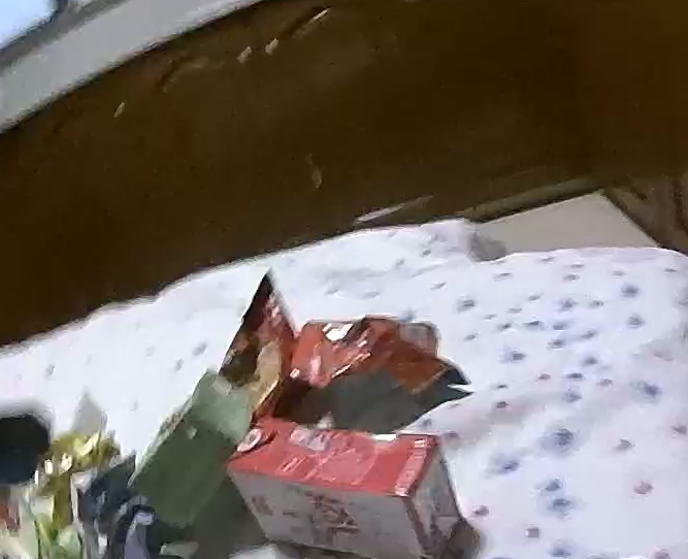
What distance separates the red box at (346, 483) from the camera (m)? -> 0.219 meters.
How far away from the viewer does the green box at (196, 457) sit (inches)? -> 10.1 inches.
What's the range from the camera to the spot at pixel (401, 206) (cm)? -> 164.6 centimeters.
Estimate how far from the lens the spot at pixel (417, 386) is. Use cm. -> 30.7 centimeters.
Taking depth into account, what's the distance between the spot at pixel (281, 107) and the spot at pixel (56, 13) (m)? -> 1.168 meters.
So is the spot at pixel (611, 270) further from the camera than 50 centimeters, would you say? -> Nope.
